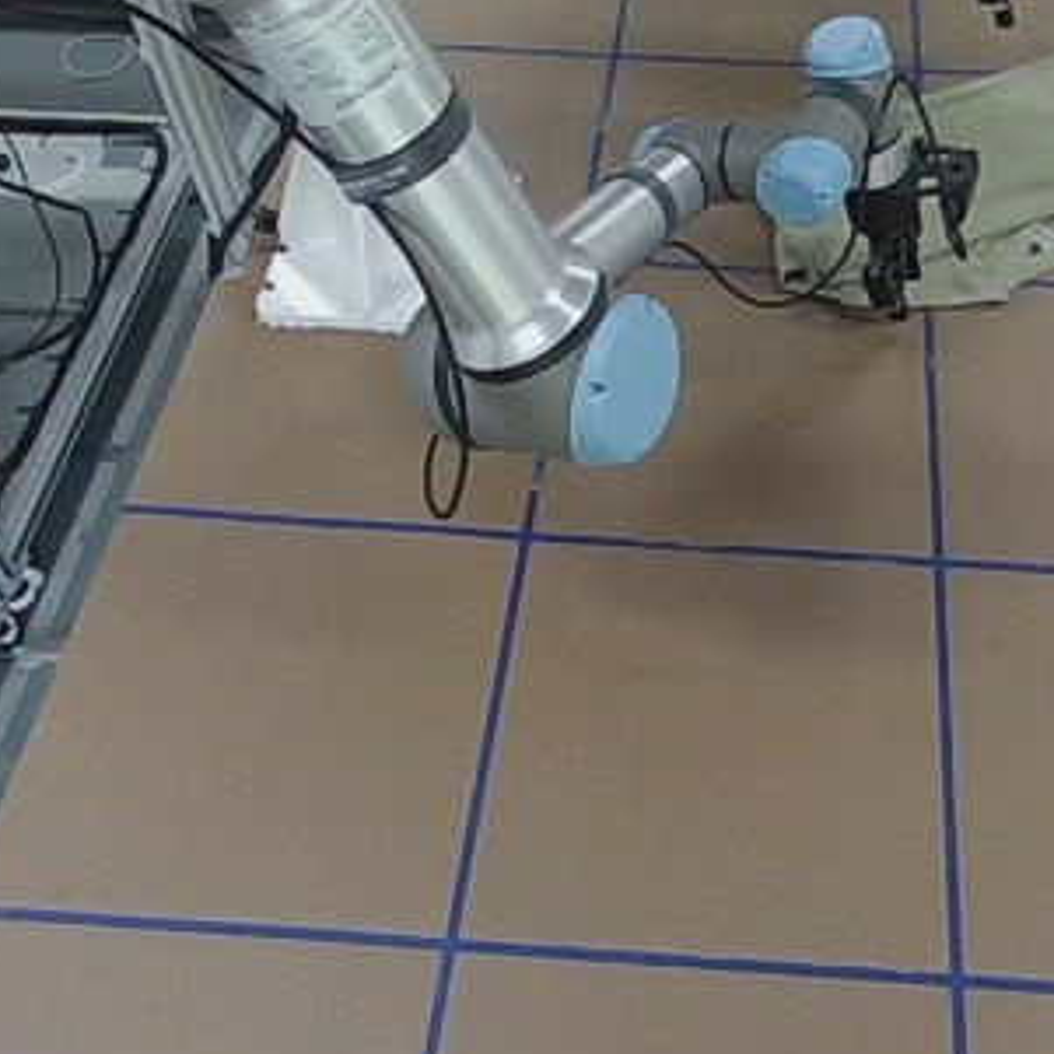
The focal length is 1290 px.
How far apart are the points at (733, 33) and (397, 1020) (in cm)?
136.0
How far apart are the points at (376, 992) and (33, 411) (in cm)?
172.8
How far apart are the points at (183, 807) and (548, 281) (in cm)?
57.6
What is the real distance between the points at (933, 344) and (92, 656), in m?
0.901
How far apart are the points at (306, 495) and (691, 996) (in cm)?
62.8
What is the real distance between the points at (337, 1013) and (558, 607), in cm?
40.5
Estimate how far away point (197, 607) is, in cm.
120.9
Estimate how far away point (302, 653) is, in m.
1.180
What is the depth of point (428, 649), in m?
1.184
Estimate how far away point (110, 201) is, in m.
2.642
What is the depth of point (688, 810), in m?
1.090
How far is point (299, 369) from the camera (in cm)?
139.1
